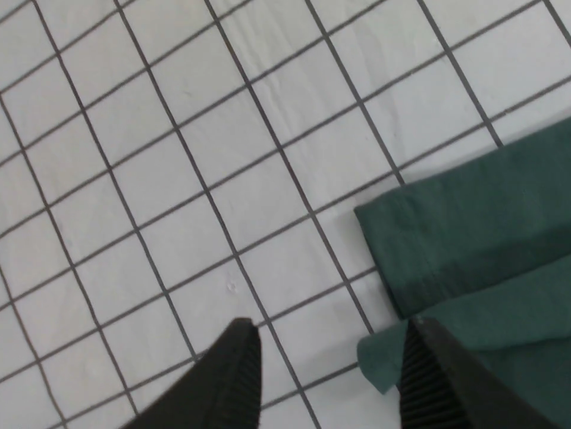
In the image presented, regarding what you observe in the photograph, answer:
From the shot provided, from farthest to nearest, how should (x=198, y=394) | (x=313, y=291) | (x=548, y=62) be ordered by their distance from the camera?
(x=313, y=291) > (x=548, y=62) > (x=198, y=394)

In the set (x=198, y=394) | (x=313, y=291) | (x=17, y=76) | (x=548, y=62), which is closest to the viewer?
(x=198, y=394)

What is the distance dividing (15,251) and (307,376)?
19.5cm

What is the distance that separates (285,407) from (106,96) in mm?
202

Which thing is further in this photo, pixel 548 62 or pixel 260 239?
pixel 260 239

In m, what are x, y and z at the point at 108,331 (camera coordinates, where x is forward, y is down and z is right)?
(0.315, 0.067, -0.101)

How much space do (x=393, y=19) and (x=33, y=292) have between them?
25.8 centimetres

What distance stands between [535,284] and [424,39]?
0.416 feet

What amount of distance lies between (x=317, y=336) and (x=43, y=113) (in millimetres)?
212

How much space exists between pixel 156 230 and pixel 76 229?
0.05m

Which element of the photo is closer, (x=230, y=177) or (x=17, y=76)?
(x=230, y=177)

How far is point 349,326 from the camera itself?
0.27 metres

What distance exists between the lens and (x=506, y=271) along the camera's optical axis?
0.24m

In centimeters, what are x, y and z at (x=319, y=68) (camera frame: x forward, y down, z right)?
(27.6, -7.5, 1.7)

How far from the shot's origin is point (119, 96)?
316 mm

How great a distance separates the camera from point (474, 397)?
3.16 inches

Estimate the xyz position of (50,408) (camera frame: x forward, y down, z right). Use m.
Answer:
(0.327, 0.115, -0.139)

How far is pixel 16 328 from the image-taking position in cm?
33.7

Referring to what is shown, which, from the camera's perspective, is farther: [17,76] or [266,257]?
[17,76]

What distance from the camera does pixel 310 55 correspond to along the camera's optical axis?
0.28 m

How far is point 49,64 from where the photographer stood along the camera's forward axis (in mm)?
334

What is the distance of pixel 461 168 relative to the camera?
9.80 inches

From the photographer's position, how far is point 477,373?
0.288 ft
